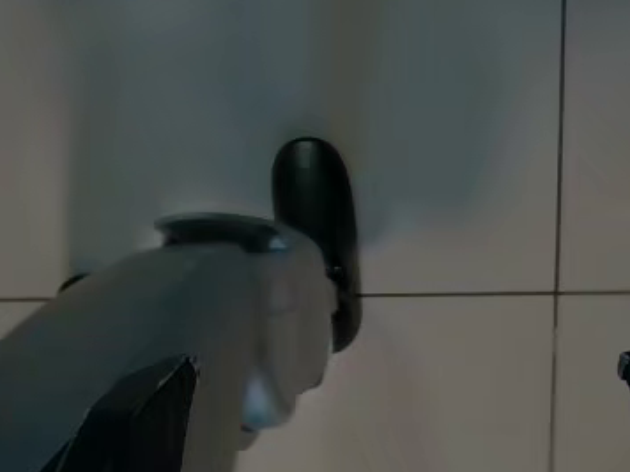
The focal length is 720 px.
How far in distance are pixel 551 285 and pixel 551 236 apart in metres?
0.043

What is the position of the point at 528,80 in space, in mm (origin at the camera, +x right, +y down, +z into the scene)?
(178, -129, 592)

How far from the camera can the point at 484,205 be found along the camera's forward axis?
603 millimetres

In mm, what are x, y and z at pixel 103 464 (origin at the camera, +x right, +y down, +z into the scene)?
(-24, 26, 81)

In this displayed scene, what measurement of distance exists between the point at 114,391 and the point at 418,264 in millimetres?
530

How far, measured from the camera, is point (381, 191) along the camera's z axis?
0.612m

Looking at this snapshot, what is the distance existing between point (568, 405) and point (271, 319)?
16.50 inches

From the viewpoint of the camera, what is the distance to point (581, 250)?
0.593 metres

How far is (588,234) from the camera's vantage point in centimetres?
59.1

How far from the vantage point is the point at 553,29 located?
0.588 m

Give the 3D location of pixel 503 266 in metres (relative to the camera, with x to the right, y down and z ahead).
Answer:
(0.162, 0.026, 0.605)

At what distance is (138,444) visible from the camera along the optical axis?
88mm

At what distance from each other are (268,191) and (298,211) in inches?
1.89

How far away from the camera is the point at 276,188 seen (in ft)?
1.953

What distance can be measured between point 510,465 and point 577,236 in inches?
8.64

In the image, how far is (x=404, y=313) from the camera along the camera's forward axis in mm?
626

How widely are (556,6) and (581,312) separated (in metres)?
0.257

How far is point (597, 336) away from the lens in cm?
60.7
